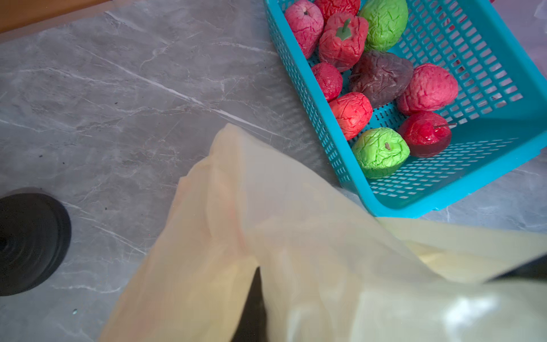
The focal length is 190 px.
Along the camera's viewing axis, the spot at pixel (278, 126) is 30.2 centimeters out.
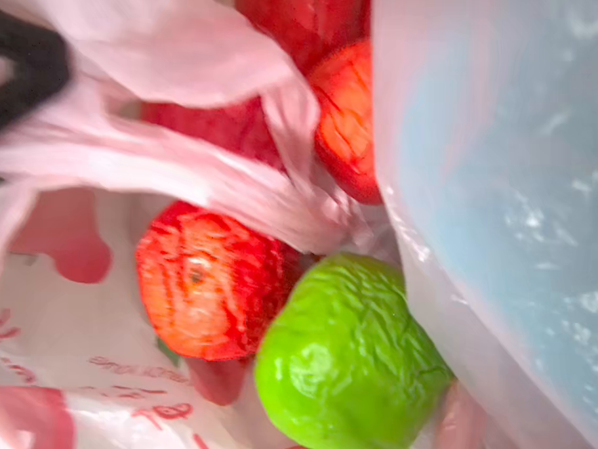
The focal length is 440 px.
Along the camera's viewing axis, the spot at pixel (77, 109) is 13.4 centimeters out.
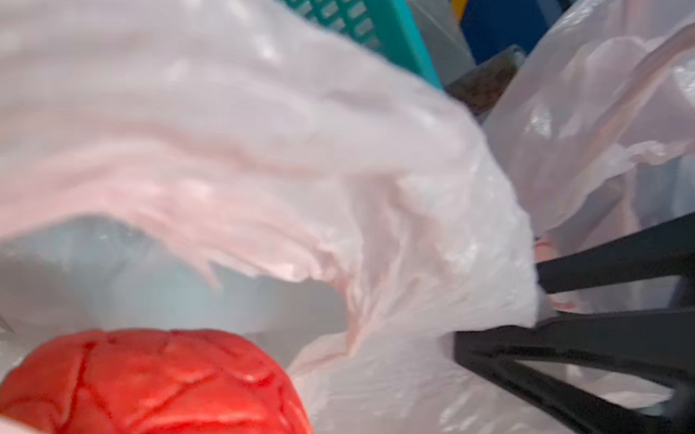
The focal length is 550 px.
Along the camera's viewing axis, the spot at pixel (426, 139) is 8.9 centimeters out.
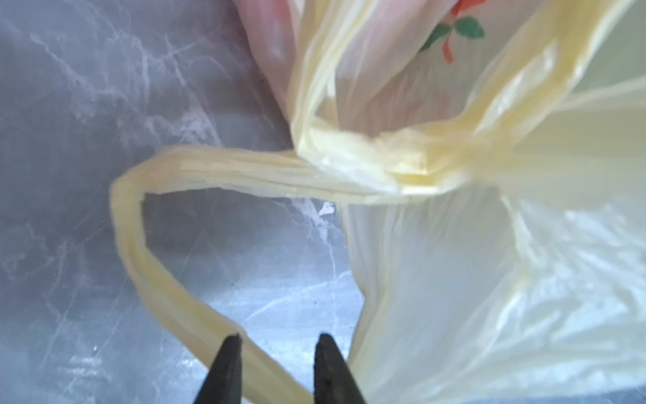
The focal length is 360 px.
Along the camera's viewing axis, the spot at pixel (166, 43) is 14.1 centimeters out.
